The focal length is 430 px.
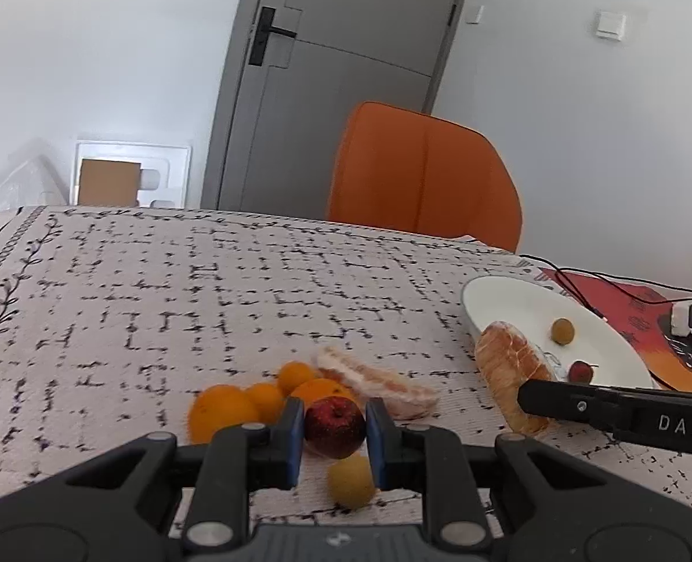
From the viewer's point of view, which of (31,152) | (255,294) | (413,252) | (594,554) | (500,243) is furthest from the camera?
(31,152)

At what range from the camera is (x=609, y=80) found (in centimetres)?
94.2

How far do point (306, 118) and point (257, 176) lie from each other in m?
0.306

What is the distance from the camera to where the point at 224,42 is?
1.392m

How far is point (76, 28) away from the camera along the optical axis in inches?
45.46

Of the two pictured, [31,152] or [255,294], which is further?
[31,152]

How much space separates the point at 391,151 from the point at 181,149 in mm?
1042

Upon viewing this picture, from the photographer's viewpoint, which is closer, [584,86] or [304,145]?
[584,86]

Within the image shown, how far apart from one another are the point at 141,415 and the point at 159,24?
158.0cm

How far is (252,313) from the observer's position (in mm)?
322

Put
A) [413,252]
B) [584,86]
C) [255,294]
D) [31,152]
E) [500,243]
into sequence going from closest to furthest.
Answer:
[255,294], [413,252], [500,243], [584,86], [31,152]

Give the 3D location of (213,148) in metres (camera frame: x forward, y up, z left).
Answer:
(1.573, 0.519, 0.513)

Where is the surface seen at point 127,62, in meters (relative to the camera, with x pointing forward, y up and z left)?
(1.303, 0.820, 0.797)

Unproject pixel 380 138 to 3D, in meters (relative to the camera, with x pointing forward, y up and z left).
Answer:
(0.784, 0.270, -0.065)

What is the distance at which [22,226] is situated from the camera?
0.350m

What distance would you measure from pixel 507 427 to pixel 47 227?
1.490 ft

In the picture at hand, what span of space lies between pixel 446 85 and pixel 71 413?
183.3 cm

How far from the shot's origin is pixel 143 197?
1544 mm

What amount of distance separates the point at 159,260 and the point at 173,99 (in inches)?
53.46

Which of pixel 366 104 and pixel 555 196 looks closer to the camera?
pixel 366 104

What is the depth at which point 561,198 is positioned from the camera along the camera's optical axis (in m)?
1.138

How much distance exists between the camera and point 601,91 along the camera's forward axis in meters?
0.975

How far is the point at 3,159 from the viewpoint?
1265mm
